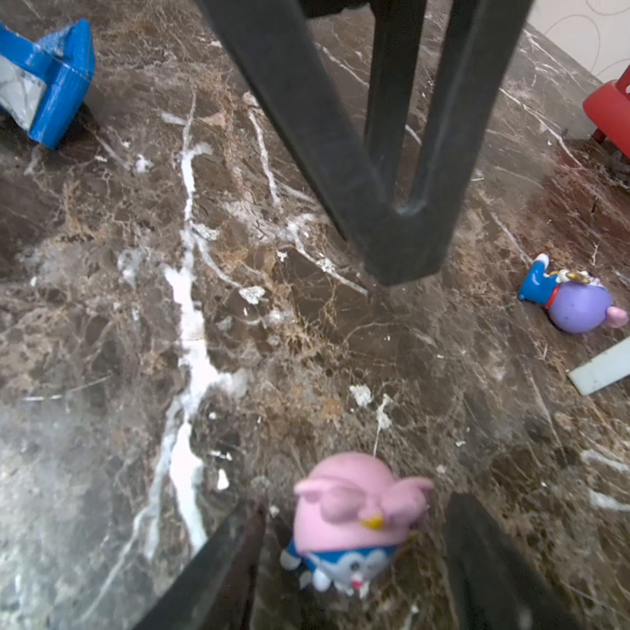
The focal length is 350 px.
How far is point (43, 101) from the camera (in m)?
0.163
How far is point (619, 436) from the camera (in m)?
0.166
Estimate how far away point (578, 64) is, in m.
0.473
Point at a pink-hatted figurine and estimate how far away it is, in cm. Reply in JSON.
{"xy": [359, 510], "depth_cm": 8.3}
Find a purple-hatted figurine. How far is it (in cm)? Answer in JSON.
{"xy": [573, 296], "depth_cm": 17.6}
